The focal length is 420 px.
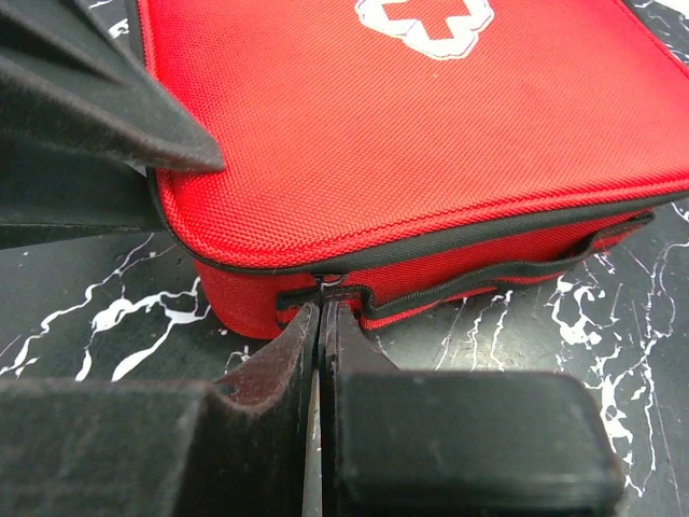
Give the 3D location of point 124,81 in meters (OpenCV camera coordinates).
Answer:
(-0.066, -0.054, 0.125)

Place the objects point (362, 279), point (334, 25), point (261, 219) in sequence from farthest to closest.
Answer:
point (334, 25) > point (362, 279) > point (261, 219)

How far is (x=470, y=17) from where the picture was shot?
0.631ft

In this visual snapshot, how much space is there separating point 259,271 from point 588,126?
141 mm

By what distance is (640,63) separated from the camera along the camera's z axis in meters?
0.195

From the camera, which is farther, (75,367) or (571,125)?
(75,367)

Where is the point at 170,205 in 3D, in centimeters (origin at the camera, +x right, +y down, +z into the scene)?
(-5.7, -1.9, 13.7)

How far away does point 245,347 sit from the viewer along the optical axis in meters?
0.217

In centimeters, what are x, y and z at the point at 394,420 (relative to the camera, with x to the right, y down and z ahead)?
(0.4, 1.3, 3.5)

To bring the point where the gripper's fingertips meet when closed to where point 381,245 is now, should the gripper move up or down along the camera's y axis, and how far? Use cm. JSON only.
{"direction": "up", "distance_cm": 2.2}

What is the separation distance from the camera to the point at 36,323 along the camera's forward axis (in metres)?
0.209

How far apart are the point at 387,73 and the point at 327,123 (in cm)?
3.7

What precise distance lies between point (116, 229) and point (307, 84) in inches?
3.49

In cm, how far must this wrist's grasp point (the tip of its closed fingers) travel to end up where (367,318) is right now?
4.6

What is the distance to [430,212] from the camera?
0.141 meters

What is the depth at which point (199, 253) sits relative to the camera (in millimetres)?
133

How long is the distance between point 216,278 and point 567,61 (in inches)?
6.94

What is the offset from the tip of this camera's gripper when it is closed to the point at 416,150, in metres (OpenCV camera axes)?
(0.033, -0.057, 0.002)

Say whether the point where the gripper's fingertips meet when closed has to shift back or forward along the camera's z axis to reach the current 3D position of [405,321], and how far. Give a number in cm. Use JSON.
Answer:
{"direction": "forward", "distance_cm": 8.6}

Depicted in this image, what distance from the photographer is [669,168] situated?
0.543ft

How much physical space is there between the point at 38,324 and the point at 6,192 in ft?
0.362

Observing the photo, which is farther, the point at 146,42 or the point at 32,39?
the point at 146,42

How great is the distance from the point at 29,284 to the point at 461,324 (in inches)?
9.09

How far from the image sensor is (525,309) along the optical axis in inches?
9.72

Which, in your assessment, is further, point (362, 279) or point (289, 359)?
point (362, 279)

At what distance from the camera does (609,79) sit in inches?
7.24

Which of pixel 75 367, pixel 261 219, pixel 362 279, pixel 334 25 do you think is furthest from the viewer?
pixel 75 367
